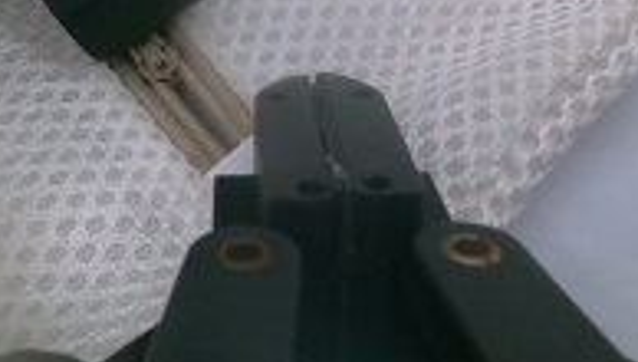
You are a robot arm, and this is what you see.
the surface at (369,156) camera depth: 3.4 inches.
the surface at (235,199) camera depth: 3.4 inches.
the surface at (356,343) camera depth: 3.3 inches.
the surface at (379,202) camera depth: 3.1 inches.
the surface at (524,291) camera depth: 2.6 inches.
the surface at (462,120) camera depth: 4.2 inches.
